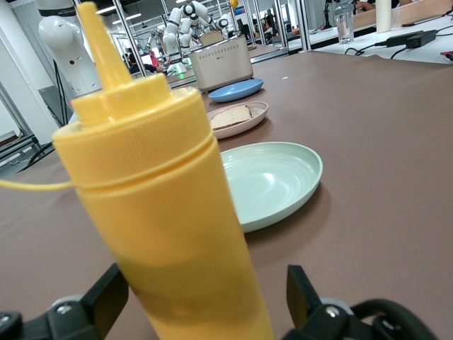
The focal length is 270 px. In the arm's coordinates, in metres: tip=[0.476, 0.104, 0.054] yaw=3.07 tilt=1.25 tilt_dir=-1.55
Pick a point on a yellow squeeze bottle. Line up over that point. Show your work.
Yellow squeeze bottle: pixel (140, 155)
Where the gripper would land: (237, 333)
Gap right in the image ≈ 0.009 m (measured parallel to the ground, though from here the point appears left of the landing spot)
Gap up in the image ≈ -0.041 m (measured parallel to the ground, though from here the point appears above the landing spot)
Image right, in the arm's axes = (cos(yaw), sin(yaw)) = (cos(3.07), sin(3.07)) = (-0.997, 0.072)
Image up, in the arm's axes = (-sin(yaw), cos(yaw)) = (-0.072, -0.997)
Move = gap right * image right + gap up * image up = 0.009 * (-0.997, 0.072) + (-0.041) * (-0.072, -0.997) = (-0.006, 0.042) m
New position = tip + move = (0.476, 0.104) + (-0.006, 0.042) = (0.470, 0.146) m
Length of the move = sqrt((-0.006)^2 + 0.042^2) = 0.042 m
Lined up already (within 0.02 m)? 0.042 >= 0.02, so no
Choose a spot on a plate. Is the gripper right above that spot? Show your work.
Plate: pixel (274, 176)
Where the gripper would land: (237, 333)
Gap right in the image ≈ 0.061 m
Gap up in the image ≈ 0.200 m
Image right, in the arm's axes = (cos(yaw), sin(yaw)) = (cos(3.07), sin(3.07)) = (-0.997, 0.072)
Image up, in the arm's axes = (-sin(yaw), cos(yaw)) = (-0.072, -0.997)
Move = gap right * image right + gap up * image up = 0.061 * (-0.997, 0.072) + 0.200 * (-0.072, -0.997) = (-0.075, -0.195) m
New position = tip + move = (0.476, 0.104) + (-0.075, -0.195) = (0.401, -0.091) m
Length of the move = sqrt((-0.075)^2 + (-0.195)^2) = 0.209 m
Lined up (within 0.02 m)? 0.209 >= 0.02, so no
